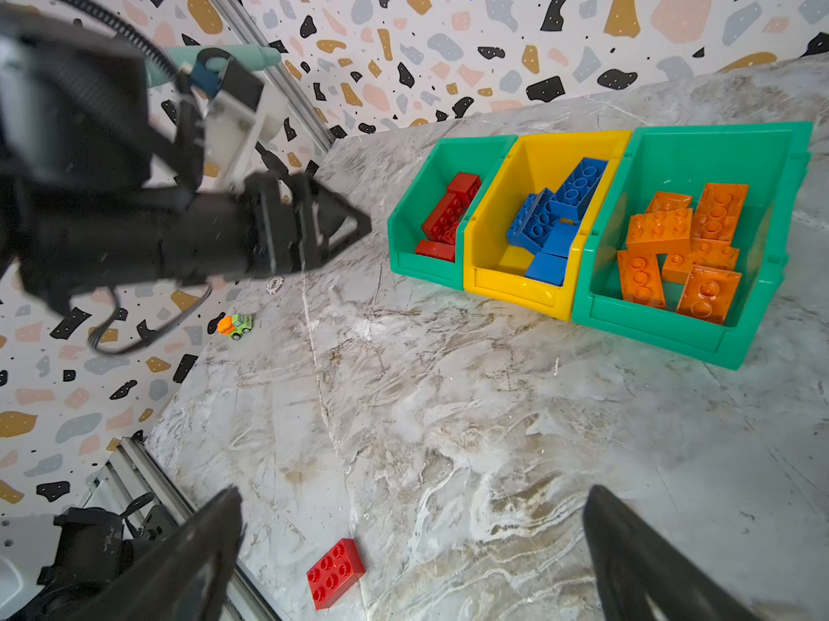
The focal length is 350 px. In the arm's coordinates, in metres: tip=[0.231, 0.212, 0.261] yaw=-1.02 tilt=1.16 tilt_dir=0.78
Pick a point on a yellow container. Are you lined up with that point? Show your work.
Yellow container: pixel (543, 158)
Spot straight below the gripper: (560, 561)
Offset right in the image ≈ 0.076 m (measured in the arm's xy plane; from this camera angle, the point appears left of the landing spot)
Offset up in the image ≈ 0.361 m
Image right, in the arm's axes = (cos(yaw), sin(yaw)) = (cos(-1.02), sin(-1.02)) = (0.523, -0.852)
Image up, in the arm's axes = (-sin(yaw), cos(yaw)) = (0.852, 0.523)
Move = offset right × image right + offset up × image up = 0.076 × (0.523, -0.852) + 0.361 × (0.852, 0.523) = (0.347, 0.124) m
Target = tip + move = (0.231, 0.212) + (0.347, 0.124) = (0.578, 0.336) m
Length of the move = √(0.347² + 0.124²) = 0.368 m
Lined up (within 0.02 m)? 0.368 ≥ 0.02, so no
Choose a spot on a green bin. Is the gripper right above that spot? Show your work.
Green bin: pixel (674, 158)
Spot straight below the gripper: (560, 561)
Offset right in the image ≈ 0.182 m
Offset up in the image ≈ 0.288 m
Image right, in the arm's axes = (cos(yaw), sin(yaw)) = (cos(-1.02), sin(-1.02)) = (0.523, -0.852)
Image up, in the arm's axes = (-sin(yaw), cos(yaw)) = (0.852, 0.523)
Move = offset right × image right + offset up × image up = 0.182 × (0.523, -0.852) + 0.288 × (0.852, 0.523) = (0.341, -0.004) m
Target = tip + move = (0.231, 0.212) + (0.341, -0.004) = (0.572, 0.208) m
Length of the move = √(0.341² + (-0.004)²) = 0.341 m
Lined up (within 0.02 m)? 0.341 ≥ 0.02, so no
